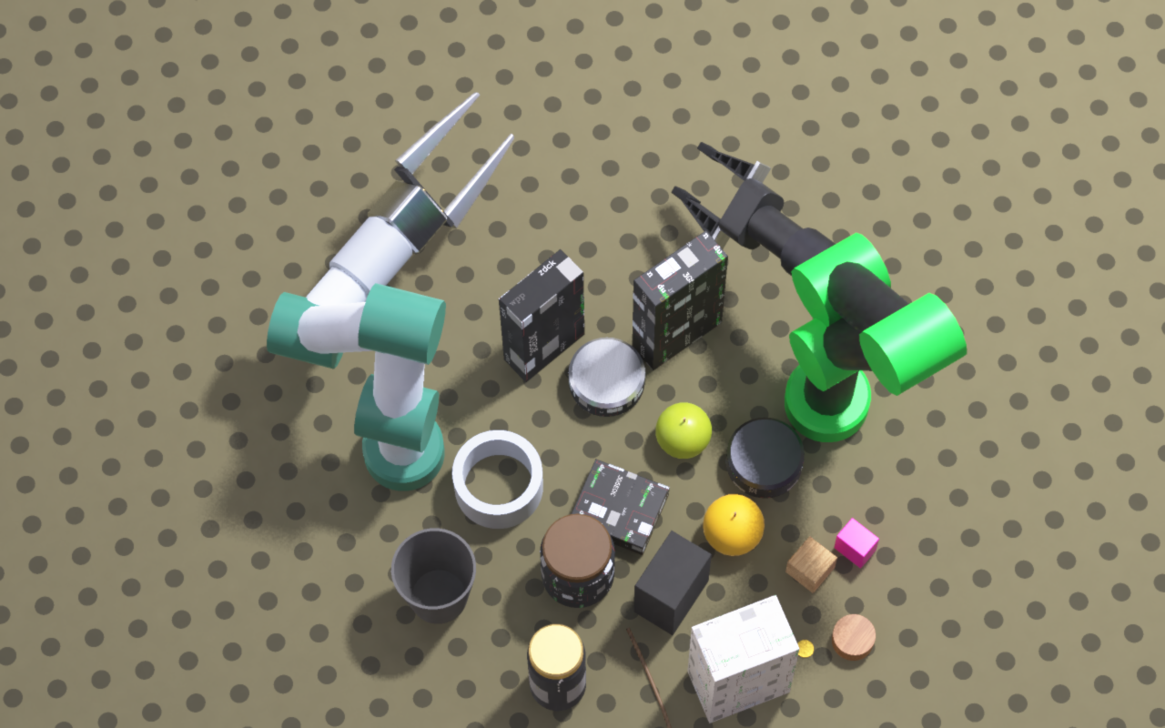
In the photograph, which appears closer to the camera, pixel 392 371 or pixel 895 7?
pixel 392 371

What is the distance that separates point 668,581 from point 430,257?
50.4 centimetres

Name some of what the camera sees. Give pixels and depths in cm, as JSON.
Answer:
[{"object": "coin", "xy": [805, 648], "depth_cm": 302.0}, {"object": "box", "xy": [679, 300], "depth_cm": 301.1}]

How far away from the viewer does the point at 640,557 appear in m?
3.063

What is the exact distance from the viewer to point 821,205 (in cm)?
322.2

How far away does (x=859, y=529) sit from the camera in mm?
3029

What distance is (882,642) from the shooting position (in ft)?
9.921

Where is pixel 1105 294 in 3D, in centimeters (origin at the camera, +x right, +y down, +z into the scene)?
(59.3, -7.9, 317.7)

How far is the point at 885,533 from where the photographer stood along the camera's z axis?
307.1 cm

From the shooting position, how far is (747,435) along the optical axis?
3.078 metres

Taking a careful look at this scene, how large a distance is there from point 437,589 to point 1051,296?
0.772 metres

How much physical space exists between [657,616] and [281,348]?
49.8 cm

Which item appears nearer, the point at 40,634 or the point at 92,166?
the point at 40,634

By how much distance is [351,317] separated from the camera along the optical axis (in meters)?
2.927

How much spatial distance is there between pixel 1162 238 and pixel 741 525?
2.018 feet

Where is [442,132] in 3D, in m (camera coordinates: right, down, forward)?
(-0.155, -0.256, 3.099)

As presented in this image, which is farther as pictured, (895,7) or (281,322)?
(895,7)

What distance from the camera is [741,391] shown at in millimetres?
3135
